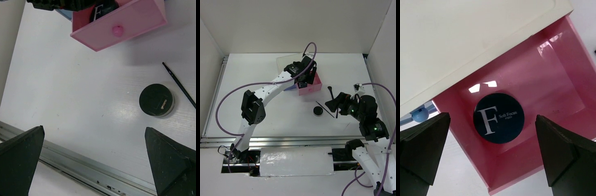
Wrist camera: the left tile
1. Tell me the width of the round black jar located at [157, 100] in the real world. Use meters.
About 0.065 meters
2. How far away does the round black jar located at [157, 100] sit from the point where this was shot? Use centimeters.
About 33.1 centimeters
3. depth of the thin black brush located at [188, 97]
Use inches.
About 12.7 inches
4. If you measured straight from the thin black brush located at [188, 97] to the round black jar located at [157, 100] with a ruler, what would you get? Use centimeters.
About 5.6 centimeters
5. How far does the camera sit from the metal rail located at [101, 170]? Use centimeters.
About 41.9 centimeters
